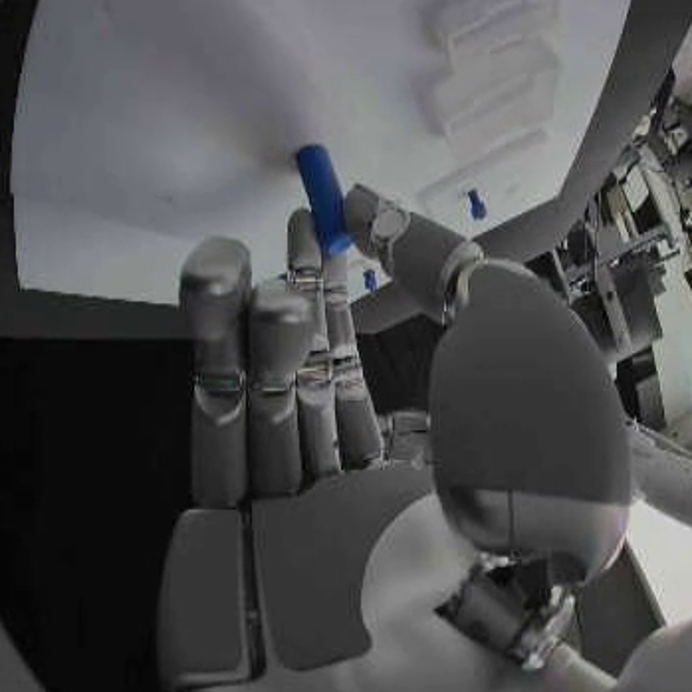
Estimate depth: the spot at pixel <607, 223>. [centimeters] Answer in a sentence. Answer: Relative to the camera, the spot at pixel <607, 223> sits at a depth of 84.5 centimetres.
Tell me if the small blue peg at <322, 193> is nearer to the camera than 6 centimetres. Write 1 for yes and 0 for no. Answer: 0
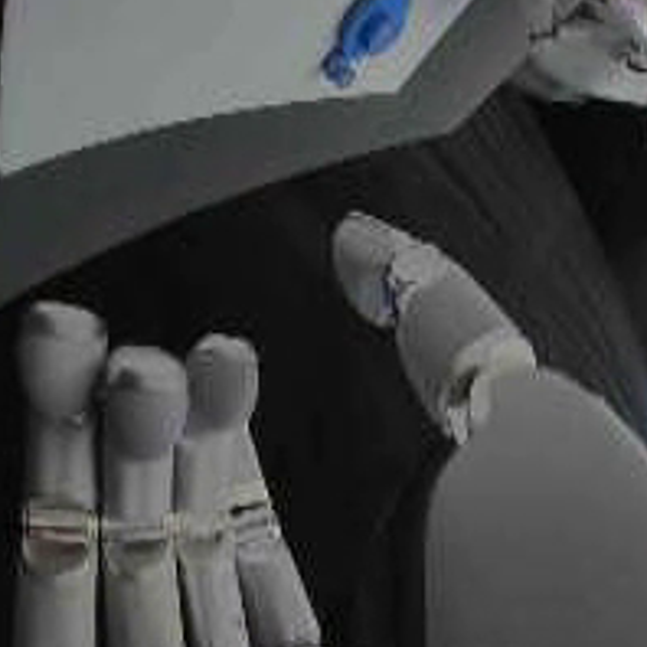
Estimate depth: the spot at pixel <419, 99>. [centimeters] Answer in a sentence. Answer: Relative to the camera, the spot at pixel <419, 99> sits at a depth of 57.4 centimetres.
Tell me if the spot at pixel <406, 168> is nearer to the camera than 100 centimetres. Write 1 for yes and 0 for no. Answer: 0
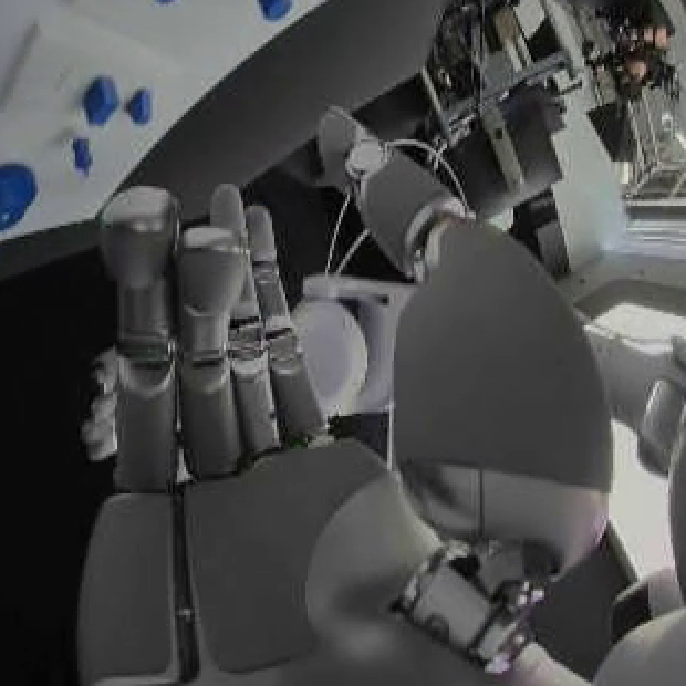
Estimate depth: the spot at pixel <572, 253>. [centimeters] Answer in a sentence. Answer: Relative to the camera, the spot at pixel <572, 253> sits at a depth of 281.7 centimetres.
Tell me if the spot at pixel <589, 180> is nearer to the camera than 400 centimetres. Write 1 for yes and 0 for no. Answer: 1
